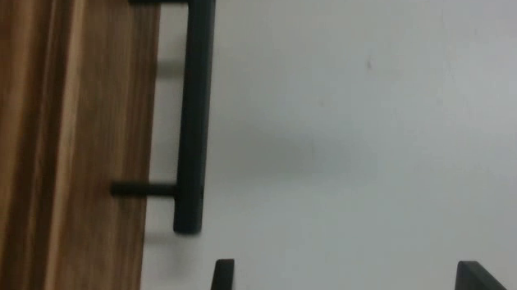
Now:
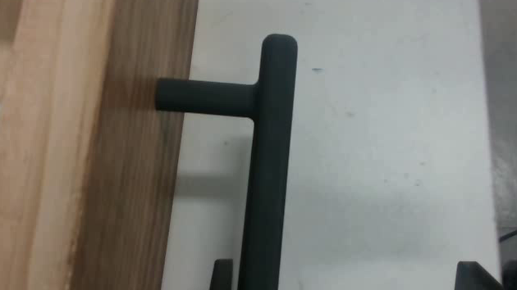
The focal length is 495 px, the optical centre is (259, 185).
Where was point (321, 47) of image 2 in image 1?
out of view
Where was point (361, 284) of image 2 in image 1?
out of view
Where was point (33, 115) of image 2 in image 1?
out of view
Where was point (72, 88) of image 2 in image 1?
out of view
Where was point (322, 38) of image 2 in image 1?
out of view
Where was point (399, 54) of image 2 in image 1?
out of view
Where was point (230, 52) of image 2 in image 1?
out of view
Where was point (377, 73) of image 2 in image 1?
out of view
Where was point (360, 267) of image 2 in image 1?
out of view
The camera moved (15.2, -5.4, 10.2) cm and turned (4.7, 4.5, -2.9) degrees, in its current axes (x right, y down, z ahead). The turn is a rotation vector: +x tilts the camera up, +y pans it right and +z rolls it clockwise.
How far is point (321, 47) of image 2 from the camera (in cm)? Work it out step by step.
Same point in image 1: out of view, so can't triangulate
Estimated depth: about 28.6 cm
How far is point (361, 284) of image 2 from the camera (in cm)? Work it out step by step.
Same point in image 1: out of view, so can't triangulate
Estimated depth: about 25.2 cm
